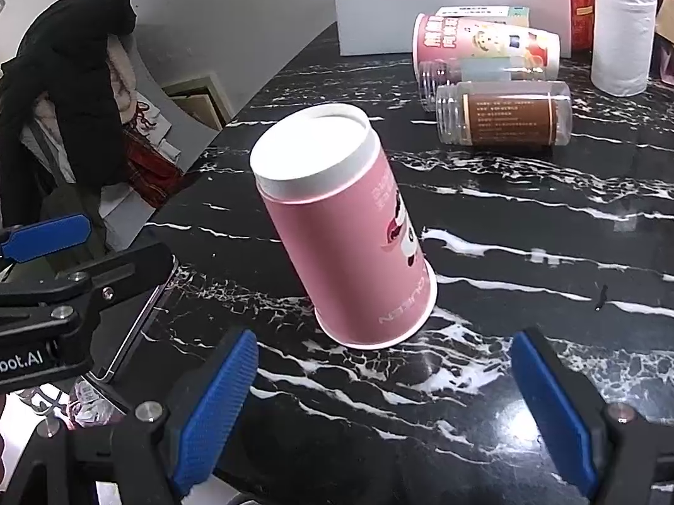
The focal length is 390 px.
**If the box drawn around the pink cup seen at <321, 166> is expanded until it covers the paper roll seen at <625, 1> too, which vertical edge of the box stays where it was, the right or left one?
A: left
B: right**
A

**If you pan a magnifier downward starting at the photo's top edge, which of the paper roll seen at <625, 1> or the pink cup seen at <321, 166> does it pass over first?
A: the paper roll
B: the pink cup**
A

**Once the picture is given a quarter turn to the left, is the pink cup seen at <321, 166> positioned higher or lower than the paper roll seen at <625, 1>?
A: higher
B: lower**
B

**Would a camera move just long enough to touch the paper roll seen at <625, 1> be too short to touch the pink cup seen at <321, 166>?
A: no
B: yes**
A

